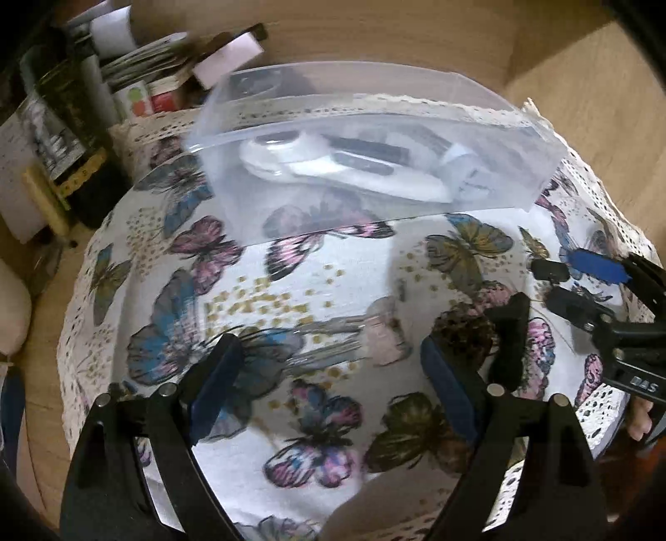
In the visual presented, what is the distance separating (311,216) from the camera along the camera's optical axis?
140mm

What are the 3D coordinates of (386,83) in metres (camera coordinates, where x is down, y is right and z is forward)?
(-0.197, 0.056, 0.214)

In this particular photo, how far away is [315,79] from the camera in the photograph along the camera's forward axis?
196 millimetres

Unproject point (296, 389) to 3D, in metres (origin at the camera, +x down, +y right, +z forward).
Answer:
(0.053, -0.016, 0.103)

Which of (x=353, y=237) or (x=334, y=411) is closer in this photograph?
(x=334, y=411)

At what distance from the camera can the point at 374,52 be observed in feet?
0.847

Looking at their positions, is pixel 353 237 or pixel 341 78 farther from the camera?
pixel 341 78

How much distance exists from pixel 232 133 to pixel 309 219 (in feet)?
0.220

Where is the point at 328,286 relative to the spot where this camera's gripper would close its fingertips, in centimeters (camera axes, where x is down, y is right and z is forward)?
(-2.6, -0.2, 0.1)

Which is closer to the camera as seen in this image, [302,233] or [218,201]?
[218,201]

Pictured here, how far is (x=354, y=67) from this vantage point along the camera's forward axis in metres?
0.187

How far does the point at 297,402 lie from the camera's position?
3.93 inches

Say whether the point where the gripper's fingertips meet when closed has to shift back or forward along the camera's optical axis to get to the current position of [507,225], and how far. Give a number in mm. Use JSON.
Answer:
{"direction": "forward", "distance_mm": 34}

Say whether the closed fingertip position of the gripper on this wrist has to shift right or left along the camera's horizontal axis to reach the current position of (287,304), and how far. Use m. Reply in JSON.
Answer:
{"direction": "left", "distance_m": 0.023}

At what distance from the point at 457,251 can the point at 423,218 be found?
0.032 metres

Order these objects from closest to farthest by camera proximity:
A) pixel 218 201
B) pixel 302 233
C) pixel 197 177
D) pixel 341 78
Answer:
1. pixel 218 201
2. pixel 302 233
3. pixel 197 177
4. pixel 341 78

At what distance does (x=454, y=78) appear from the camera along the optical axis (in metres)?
0.204

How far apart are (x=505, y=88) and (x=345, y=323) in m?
0.518

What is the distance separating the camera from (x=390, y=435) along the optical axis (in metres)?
0.092

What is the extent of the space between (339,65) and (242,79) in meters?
0.090

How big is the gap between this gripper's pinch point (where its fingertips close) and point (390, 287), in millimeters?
39

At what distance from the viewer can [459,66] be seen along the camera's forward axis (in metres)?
0.281

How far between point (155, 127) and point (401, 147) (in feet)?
0.767

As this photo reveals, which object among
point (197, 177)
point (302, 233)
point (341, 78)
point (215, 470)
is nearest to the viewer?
point (215, 470)

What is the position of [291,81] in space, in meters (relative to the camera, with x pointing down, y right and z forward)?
(-0.179, -0.039, 0.193)

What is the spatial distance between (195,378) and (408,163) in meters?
0.135

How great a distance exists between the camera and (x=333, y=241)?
147mm
